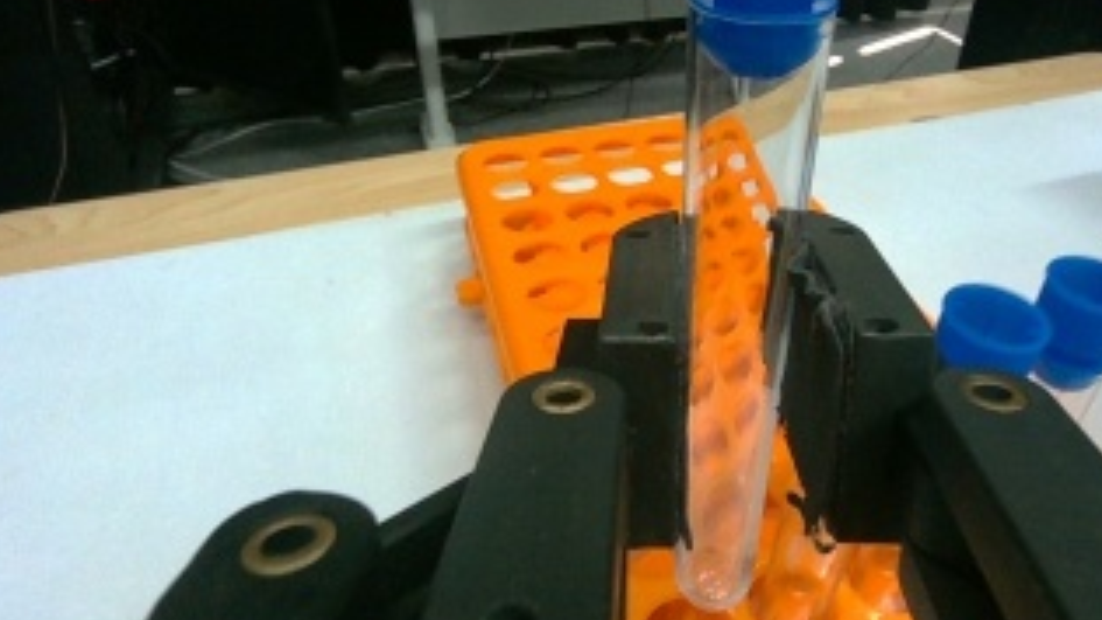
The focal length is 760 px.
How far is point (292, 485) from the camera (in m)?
0.231
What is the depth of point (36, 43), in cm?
110.3
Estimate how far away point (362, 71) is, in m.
2.091
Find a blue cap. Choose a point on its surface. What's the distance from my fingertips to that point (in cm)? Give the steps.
Where the fingertips would meet: pixel (726, 303), depth ≈ 11.4 cm
Blue cap: pixel (1096, 295), depth ≈ 12.8 cm
Ahead = object depth − fingertip depth = 12.8 − 11.4 = 1.4 cm
Right of the fingertips ≈ 6.4 cm
Down from the fingertips ≈ 0.0 cm
Distance = √(ahead² + right² + down²) = √(1.4² + 6.4² + 0.0²) = 6.6 cm
